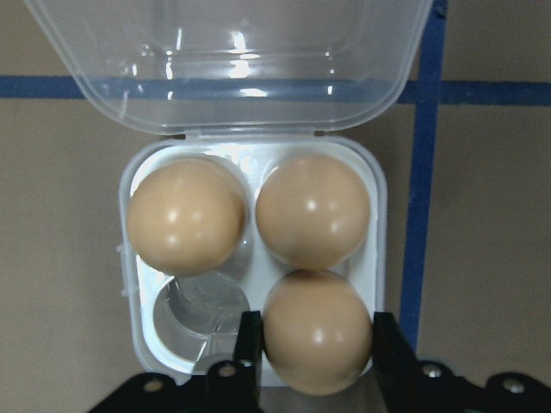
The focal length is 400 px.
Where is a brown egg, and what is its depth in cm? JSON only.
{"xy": [316, 316], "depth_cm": 13.7}
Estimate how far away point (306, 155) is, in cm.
14.1
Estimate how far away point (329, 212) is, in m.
0.130
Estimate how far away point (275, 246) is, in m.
0.139
